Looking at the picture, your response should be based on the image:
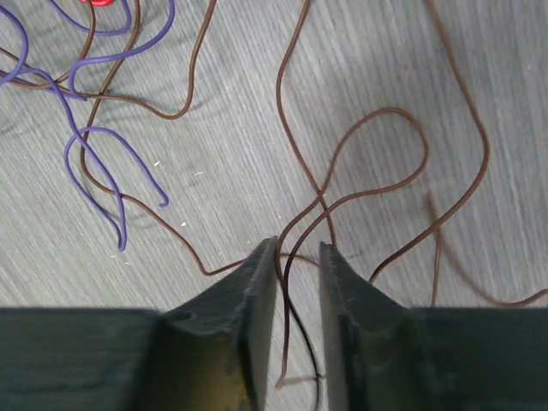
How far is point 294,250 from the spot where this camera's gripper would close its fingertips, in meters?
0.04

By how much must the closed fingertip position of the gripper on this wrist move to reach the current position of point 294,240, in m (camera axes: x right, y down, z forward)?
(0.002, 0.000, 0.040)

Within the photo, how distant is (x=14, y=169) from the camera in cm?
21.7

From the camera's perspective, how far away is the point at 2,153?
0.21 m

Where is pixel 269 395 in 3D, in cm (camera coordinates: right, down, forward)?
(-0.3, 12.4, 24.2)

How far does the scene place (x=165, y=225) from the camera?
206mm

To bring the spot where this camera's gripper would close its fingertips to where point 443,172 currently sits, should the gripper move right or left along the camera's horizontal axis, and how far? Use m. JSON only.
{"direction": "right", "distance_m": 0.065}

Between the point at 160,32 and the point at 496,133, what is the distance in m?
0.14

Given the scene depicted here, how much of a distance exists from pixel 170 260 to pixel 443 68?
169 mm

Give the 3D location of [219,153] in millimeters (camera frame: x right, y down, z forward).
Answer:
(-26, -25, 180)

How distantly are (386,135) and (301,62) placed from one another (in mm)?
47

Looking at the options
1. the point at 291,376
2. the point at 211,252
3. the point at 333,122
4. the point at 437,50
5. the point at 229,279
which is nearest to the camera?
the point at 229,279

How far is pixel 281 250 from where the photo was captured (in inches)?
7.63

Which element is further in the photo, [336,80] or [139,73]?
[139,73]

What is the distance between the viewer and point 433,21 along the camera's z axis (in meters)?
0.14

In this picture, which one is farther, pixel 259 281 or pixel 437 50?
pixel 437 50

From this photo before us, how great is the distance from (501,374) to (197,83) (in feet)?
0.54

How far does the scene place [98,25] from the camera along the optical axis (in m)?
0.17

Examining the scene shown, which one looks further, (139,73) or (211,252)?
(211,252)

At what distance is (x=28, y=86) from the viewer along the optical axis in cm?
18.6

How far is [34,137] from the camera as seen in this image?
205 mm

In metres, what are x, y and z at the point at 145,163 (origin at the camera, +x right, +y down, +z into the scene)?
(-0.064, -0.021, 0.193)

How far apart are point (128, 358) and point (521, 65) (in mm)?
160

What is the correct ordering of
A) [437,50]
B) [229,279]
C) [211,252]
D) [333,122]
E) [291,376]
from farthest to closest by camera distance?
1. [291,376]
2. [211,252]
3. [333,122]
4. [437,50]
5. [229,279]

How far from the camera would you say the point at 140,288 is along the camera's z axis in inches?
9.09

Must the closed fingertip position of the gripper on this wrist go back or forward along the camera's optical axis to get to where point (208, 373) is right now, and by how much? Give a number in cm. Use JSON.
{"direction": "back", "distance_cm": 9.3}

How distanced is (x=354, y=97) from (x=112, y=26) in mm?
111
